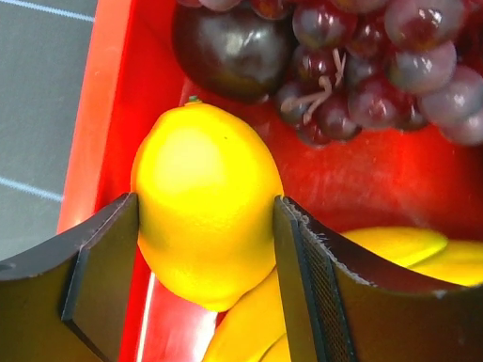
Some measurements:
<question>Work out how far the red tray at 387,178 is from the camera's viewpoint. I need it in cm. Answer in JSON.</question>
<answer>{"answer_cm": 19.1}</answer>
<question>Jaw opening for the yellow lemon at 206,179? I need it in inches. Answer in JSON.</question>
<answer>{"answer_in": 2.0}</answer>
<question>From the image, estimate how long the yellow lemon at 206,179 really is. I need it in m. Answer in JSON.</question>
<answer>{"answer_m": 0.078}</answer>
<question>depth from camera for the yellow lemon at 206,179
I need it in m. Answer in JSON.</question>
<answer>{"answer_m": 0.133}</answer>
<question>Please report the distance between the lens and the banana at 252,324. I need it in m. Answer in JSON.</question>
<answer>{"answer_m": 0.143}</answer>
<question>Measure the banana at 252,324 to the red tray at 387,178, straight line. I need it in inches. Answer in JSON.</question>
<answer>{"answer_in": 4.1}</answer>
